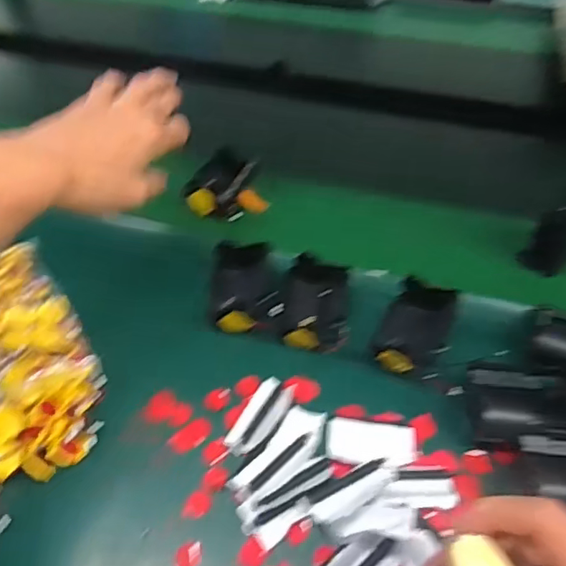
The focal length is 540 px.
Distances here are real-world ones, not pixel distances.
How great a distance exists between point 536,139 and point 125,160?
590 mm

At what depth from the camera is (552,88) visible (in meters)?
0.738

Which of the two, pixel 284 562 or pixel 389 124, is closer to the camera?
pixel 284 562

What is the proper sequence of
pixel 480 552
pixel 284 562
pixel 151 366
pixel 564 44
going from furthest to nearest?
pixel 564 44 > pixel 151 366 > pixel 284 562 > pixel 480 552

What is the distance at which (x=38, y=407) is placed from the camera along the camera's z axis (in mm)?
372

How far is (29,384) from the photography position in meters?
0.370

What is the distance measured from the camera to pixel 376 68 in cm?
82.4

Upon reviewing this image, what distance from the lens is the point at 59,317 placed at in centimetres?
43.0

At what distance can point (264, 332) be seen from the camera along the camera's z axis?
1.444 feet

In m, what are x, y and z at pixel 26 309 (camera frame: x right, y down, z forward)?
(-0.207, 0.022, 0.425)

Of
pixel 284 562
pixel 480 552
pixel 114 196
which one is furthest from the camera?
pixel 114 196

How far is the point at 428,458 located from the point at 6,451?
0.288m

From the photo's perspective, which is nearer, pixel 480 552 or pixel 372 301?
pixel 480 552

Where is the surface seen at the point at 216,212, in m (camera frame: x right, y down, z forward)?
(-0.067, -0.070, 0.533)

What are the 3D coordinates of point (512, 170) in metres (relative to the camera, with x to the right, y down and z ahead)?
(0.307, -0.152, 0.750)

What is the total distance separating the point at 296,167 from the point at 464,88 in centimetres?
25.7

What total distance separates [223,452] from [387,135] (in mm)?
582

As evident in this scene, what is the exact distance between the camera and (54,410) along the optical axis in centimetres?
37.1

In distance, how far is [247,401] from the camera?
0.403 m

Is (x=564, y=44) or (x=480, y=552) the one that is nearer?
(x=480, y=552)

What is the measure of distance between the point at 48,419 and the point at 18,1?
101.0 cm

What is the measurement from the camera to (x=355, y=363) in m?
0.425

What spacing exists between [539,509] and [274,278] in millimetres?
257
